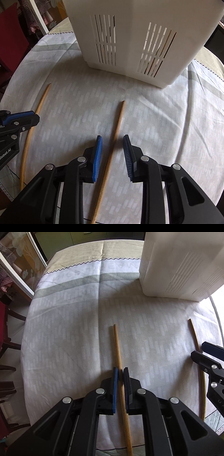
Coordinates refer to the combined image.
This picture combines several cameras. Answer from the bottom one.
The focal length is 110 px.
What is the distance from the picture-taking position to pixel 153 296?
147 millimetres

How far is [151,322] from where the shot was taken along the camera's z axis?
0.14 m

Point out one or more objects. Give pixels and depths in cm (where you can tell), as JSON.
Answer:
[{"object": "table", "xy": [60, 335], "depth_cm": 14.0}, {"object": "white slotted utensil holder", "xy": [186, 263]}]

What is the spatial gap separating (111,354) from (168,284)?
0.12 meters

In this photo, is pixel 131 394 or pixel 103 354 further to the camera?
pixel 103 354

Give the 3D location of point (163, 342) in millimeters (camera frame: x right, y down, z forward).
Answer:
(70, -3, 132)

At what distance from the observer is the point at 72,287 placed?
0.515ft

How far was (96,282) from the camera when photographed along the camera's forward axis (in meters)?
0.16

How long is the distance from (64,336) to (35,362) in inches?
2.70

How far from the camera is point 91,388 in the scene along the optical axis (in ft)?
0.41

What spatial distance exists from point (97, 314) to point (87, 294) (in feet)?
0.14

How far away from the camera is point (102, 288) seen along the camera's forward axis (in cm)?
15.3

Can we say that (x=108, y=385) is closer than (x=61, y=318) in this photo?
Yes

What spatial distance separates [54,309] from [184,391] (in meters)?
0.24

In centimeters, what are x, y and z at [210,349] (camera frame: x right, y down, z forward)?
(14.7, 0.8, 10.6)

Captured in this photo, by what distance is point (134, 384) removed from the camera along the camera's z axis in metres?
0.08

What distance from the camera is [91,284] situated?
156mm
